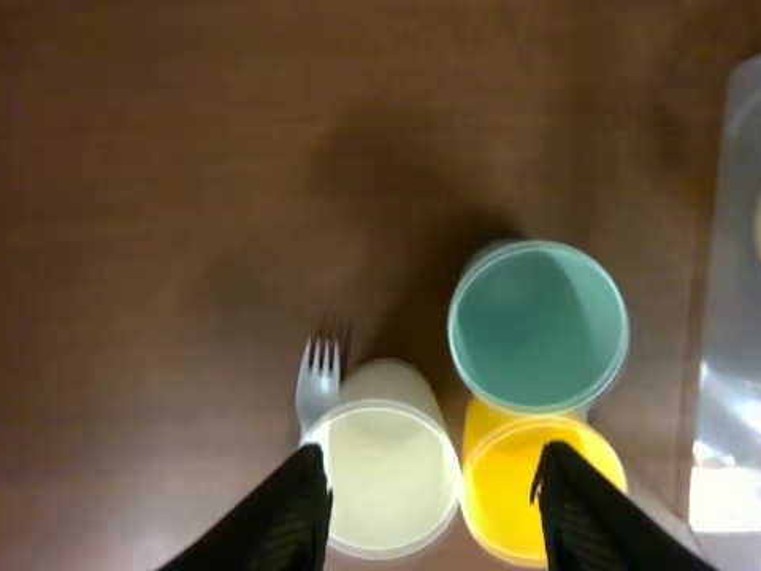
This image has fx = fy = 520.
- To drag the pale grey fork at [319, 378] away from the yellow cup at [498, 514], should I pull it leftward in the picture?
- yes
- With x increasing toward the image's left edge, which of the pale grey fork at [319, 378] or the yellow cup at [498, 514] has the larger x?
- the pale grey fork
